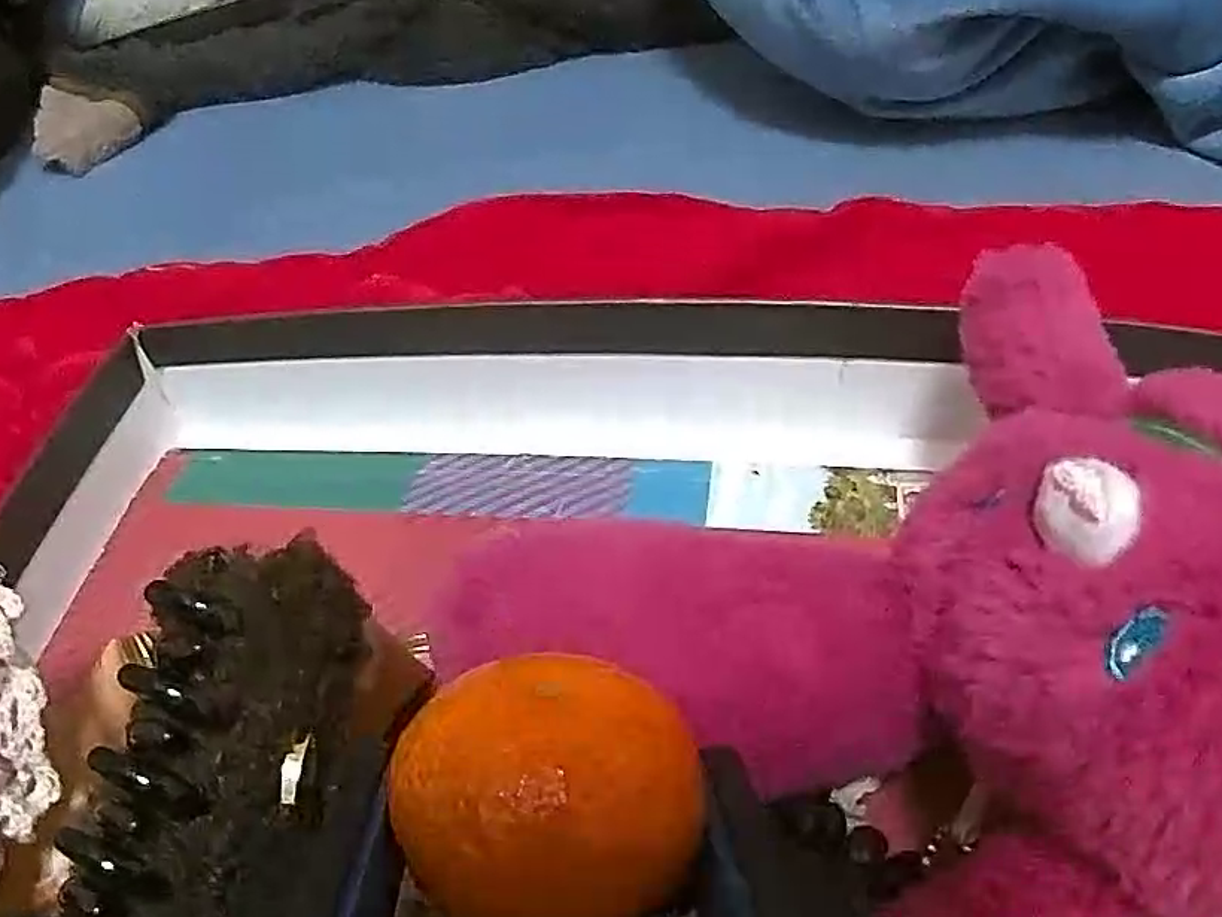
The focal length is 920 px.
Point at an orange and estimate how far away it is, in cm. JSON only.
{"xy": [546, 793], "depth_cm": 9.7}
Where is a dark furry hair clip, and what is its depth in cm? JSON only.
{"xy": [233, 704], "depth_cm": 11.4}
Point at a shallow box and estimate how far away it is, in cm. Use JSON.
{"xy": [546, 339], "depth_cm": 22.0}
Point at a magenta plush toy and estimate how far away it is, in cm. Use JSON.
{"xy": [1216, 629], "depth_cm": 8.3}
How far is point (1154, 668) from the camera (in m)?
0.085
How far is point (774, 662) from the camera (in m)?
0.123
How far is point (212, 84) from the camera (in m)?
0.540
